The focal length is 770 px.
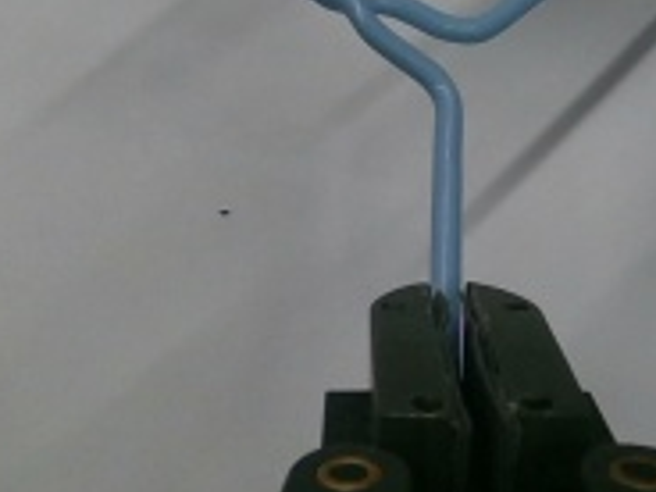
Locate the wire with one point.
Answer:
[451,180]

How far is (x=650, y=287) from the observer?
0.151 metres

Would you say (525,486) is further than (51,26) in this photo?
No

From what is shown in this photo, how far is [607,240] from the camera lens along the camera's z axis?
0.155 meters

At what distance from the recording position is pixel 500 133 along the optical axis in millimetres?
167

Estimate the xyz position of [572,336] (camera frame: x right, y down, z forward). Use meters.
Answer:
(0.048, 0.018, 0.148)

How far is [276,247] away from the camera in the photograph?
163 mm

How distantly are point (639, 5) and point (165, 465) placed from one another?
5.66 inches

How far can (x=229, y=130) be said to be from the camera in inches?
6.89

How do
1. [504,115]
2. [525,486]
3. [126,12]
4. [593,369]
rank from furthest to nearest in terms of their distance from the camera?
[126,12] → [504,115] → [593,369] → [525,486]

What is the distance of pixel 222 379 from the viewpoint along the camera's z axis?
15.2 cm

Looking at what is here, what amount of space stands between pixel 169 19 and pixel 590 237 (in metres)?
0.109

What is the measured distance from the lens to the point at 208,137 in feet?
0.573

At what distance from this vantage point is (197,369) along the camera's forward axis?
15.4cm

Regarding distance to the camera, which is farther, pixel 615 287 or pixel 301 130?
pixel 301 130

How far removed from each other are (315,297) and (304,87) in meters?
0.050

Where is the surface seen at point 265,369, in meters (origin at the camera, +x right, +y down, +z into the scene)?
(-0.012, 0.025, 0.152)

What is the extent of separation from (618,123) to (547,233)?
3.1 centimetres
